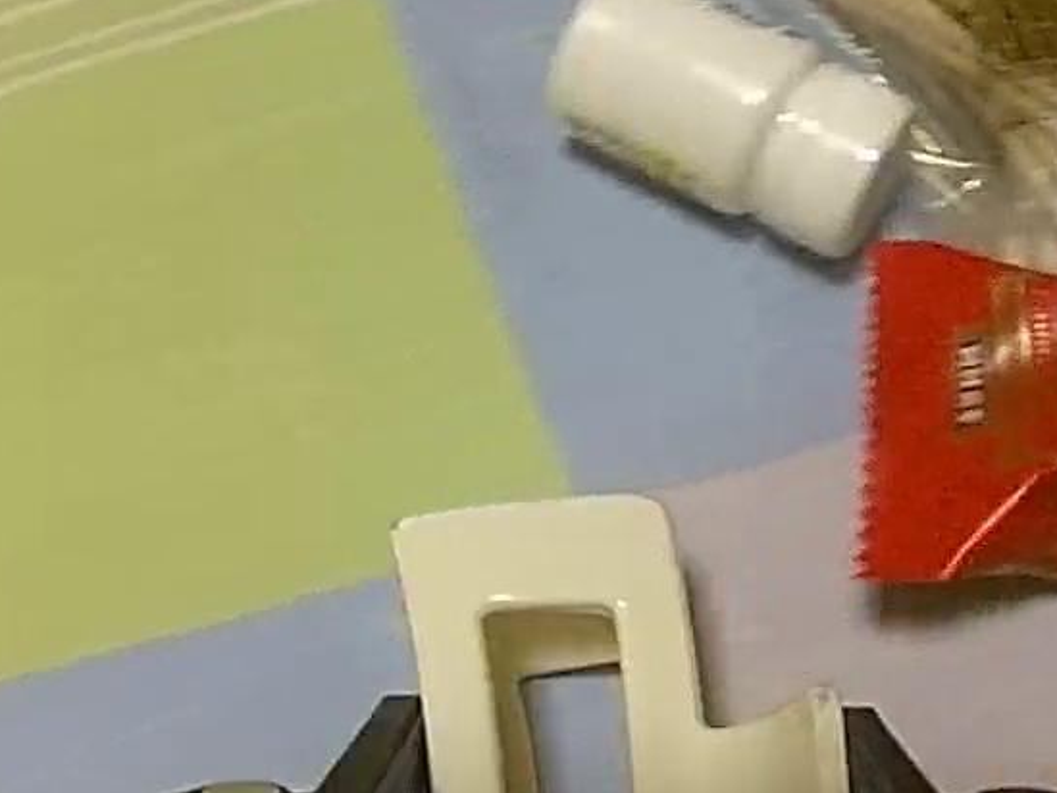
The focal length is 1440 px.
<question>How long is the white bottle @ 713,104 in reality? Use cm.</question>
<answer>4.9cm</answer>
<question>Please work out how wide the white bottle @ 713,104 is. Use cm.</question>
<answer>2.5cm</answer>
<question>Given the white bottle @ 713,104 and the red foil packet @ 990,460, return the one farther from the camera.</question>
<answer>the white bottle</answer>
